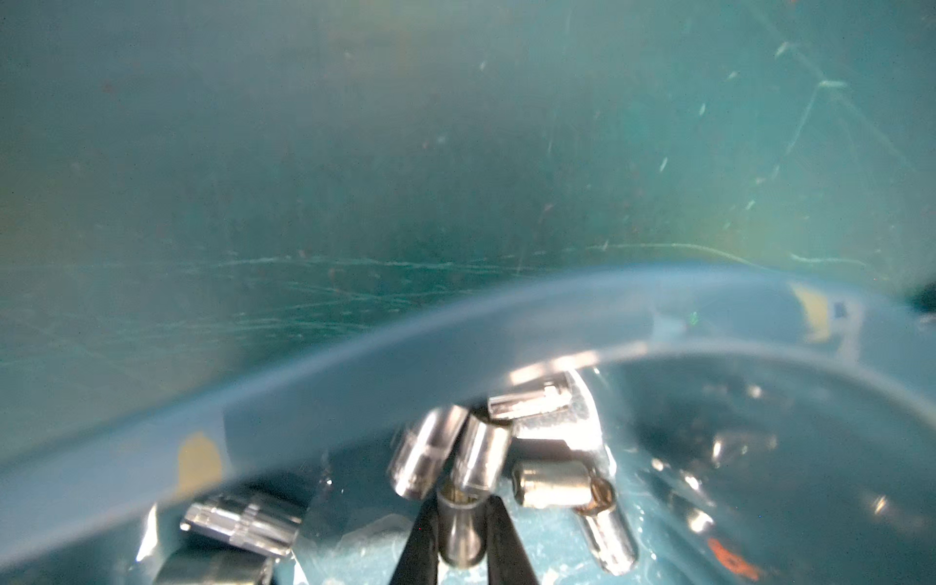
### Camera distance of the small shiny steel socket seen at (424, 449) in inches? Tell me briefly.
Maybe 3.2 inches.

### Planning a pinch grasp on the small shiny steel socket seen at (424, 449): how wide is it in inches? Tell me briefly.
Close to 0.5 inches.

